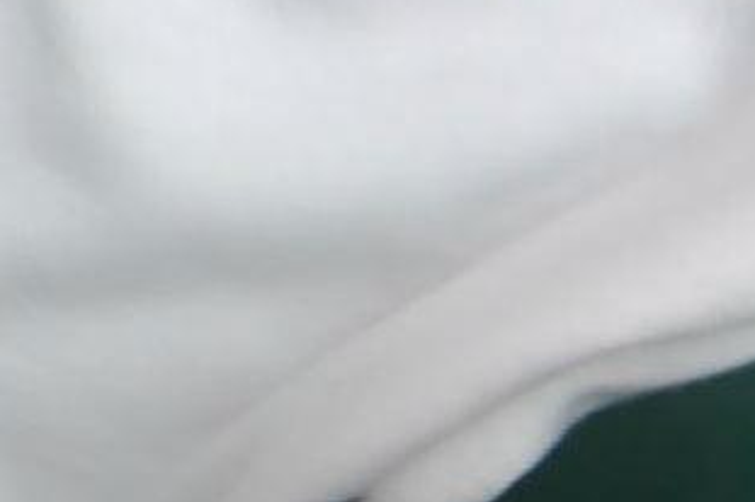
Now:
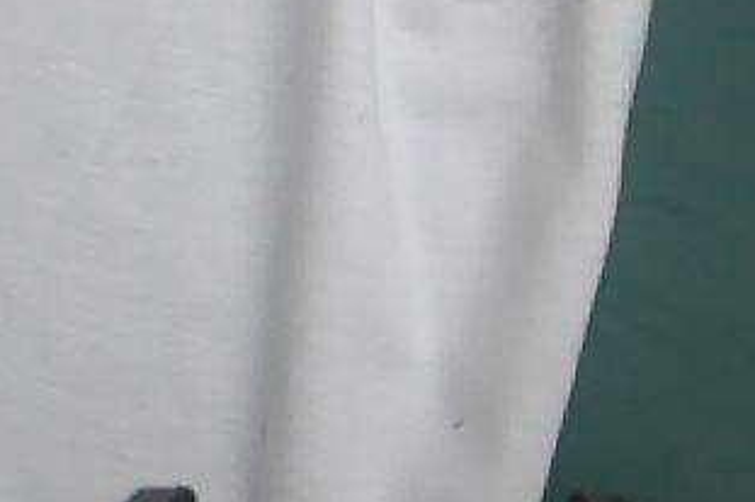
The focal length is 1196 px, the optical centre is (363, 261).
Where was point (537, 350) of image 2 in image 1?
out of view
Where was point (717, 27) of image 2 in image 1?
out of view
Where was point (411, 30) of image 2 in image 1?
out of view
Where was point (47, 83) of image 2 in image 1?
out of view
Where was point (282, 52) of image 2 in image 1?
out of view
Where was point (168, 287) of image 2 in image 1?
out of view
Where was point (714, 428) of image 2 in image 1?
out of view
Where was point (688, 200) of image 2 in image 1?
out of view
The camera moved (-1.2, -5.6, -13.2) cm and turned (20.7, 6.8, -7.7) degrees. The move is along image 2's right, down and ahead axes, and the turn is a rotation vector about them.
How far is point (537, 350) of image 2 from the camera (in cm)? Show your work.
Match in image 1: out of view, so can't triangulate
Estimated depth: about 24.7 cm
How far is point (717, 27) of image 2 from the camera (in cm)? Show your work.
Match in image 1: out of view, so can't triangulate
Estimated depth: about 26.9 cm
